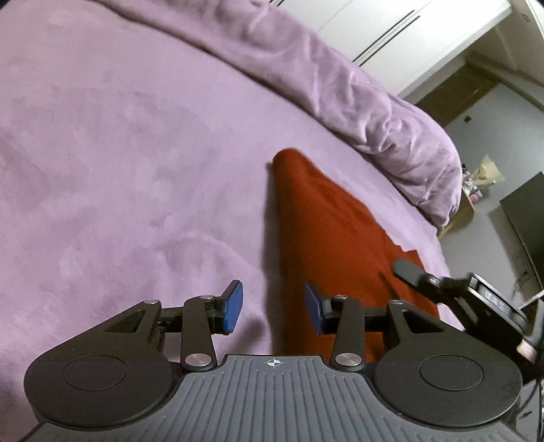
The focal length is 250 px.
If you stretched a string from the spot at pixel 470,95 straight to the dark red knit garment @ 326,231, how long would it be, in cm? Best guess: 366.7 cm.
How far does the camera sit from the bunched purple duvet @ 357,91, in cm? Close to 54.5 cm.
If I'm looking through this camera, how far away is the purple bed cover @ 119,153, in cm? Roughly 18.7 cm from the viewpoint.
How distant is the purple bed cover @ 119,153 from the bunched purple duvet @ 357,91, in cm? Estimated: 56.4 cm.
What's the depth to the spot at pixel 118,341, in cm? Roughly 6.1 cm.
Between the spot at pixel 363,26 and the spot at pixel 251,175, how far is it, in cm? I'd say 199.1 cm.
